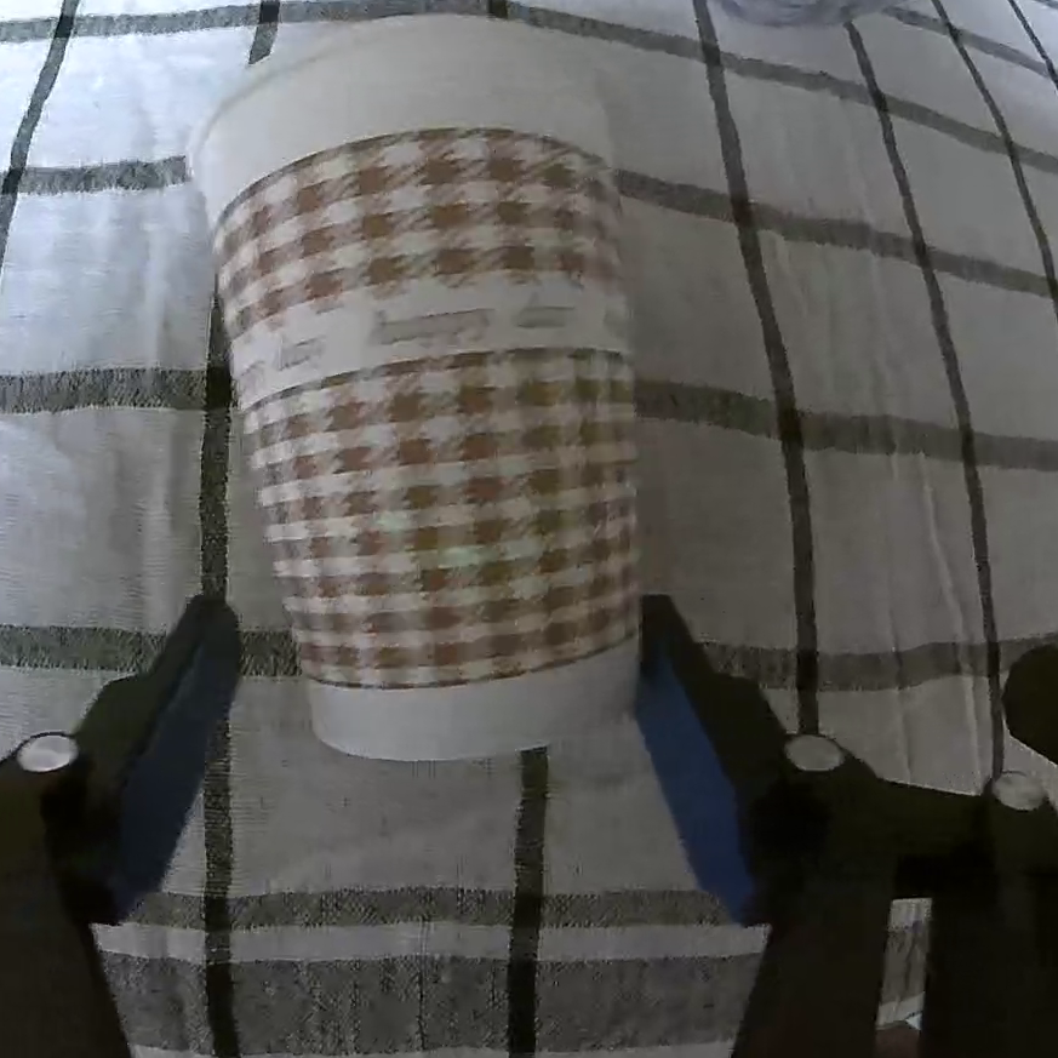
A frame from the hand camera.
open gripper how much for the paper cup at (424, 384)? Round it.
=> 6 centimeters
